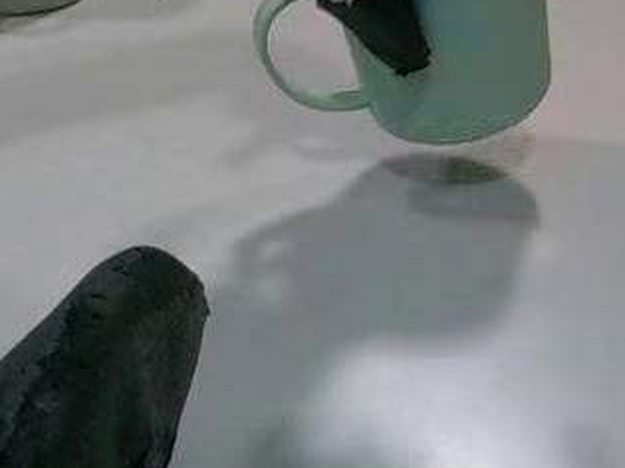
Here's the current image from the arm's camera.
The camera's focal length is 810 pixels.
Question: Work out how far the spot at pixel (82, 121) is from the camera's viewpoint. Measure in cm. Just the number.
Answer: 41.1

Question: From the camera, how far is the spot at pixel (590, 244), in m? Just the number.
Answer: 0.313

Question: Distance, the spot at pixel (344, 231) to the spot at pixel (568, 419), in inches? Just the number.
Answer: 4.8

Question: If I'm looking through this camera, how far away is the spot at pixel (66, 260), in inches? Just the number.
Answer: 12.7

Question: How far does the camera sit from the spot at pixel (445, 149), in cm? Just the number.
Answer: 37.2

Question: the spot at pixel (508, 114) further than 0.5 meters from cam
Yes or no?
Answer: No

